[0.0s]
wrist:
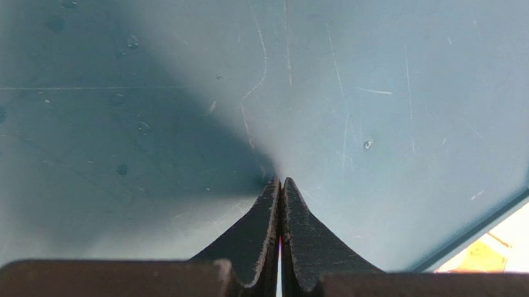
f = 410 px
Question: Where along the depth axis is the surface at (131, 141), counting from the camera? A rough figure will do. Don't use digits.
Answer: Eleven centimetres.

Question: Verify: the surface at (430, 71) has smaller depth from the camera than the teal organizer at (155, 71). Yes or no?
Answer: No.

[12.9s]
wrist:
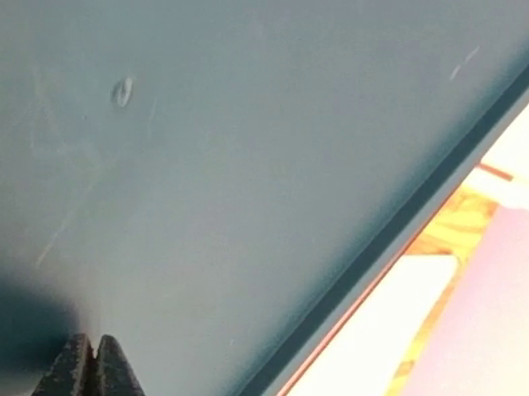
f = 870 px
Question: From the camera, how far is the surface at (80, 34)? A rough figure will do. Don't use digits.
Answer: Eleven centimetres.

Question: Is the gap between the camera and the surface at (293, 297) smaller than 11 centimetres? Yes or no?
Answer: No.

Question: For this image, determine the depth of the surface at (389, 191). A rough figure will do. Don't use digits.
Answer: Twenty-three centimetres.

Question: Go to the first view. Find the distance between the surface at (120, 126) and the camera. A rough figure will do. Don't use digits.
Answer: Eleven centimetres.

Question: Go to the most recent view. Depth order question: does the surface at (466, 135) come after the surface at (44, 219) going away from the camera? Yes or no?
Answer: Yes.

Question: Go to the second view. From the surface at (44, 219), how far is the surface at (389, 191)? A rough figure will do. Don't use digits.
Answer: Twelve centimetres.

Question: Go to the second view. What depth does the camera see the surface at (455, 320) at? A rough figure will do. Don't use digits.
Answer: Eighty-nine centimetres.

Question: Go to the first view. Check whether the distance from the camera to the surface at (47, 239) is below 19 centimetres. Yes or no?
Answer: Yes.

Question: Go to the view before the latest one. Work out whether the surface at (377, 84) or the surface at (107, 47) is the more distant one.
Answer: The surface at (377, 84).

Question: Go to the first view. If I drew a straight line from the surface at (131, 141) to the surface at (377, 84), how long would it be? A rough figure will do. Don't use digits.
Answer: Nine centimetres.

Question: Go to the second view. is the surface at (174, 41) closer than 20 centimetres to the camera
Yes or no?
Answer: Yes.

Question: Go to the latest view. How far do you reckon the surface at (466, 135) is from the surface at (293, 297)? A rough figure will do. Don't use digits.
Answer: Seven centimetres.

